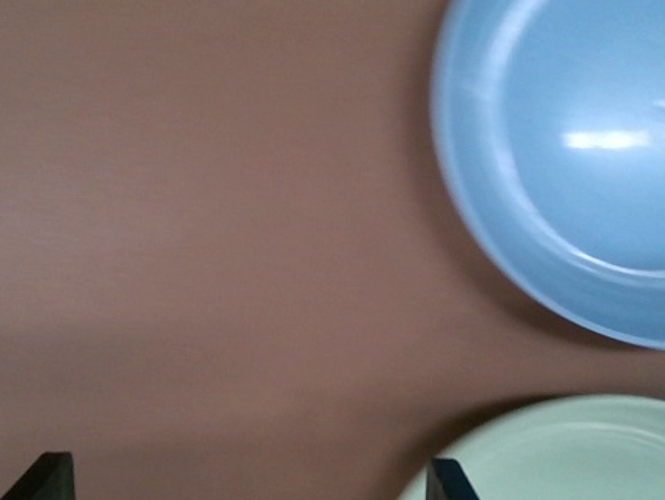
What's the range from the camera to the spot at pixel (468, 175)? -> 255 mm
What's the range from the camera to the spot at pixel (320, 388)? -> 272 mm
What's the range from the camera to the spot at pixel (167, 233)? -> 274 mm
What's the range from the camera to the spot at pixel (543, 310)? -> 269 mm
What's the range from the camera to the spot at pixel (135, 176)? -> 274 mm
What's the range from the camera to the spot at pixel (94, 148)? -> 275 mm
